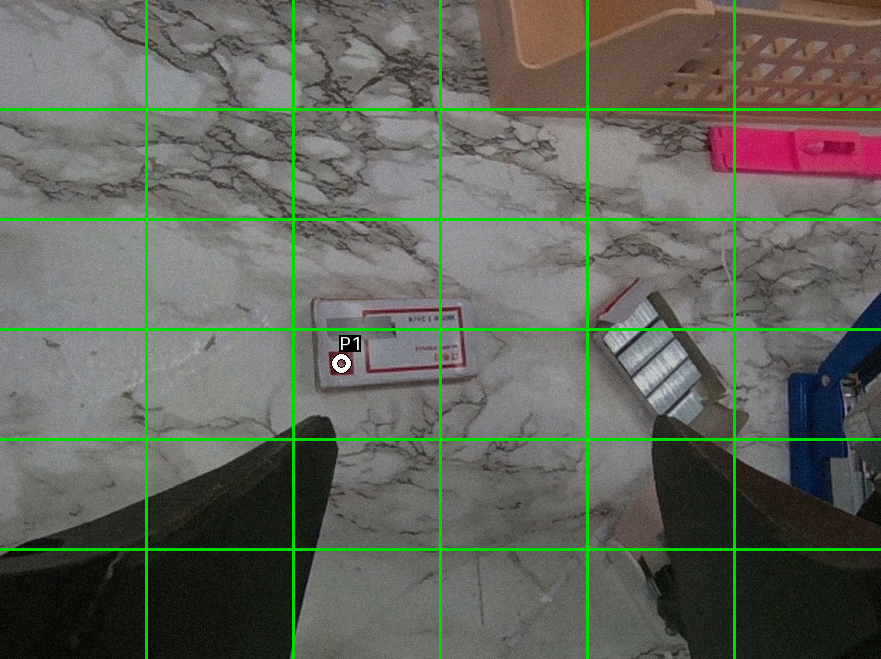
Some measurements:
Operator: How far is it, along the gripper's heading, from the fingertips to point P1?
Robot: Around 8cm.
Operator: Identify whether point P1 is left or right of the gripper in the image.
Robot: Left.
